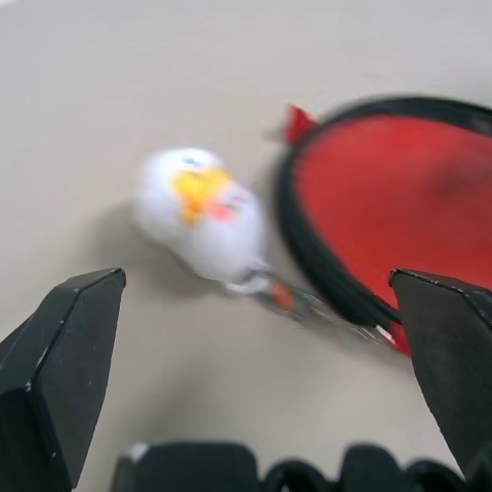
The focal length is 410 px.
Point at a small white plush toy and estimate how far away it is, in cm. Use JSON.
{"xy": [193, 209], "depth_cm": 16.9}
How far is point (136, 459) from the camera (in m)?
0.051
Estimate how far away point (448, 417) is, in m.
0.078
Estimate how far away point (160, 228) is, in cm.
17.5
